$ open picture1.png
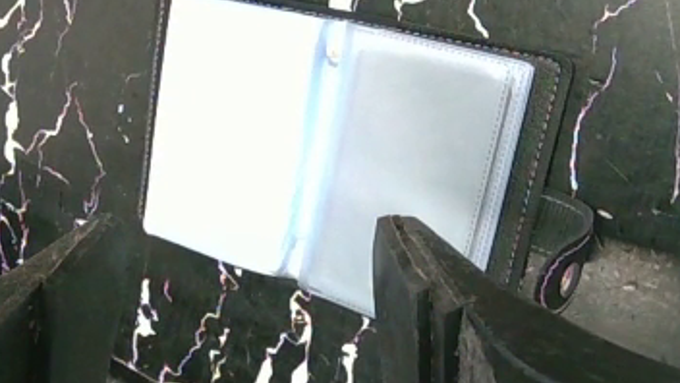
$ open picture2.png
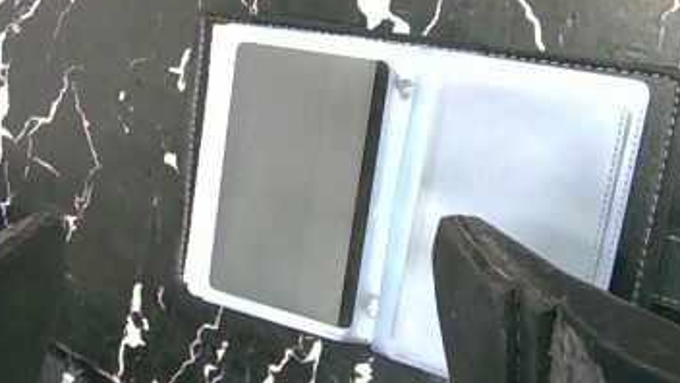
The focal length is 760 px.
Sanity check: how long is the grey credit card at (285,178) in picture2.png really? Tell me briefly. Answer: Roughly 84 mm.
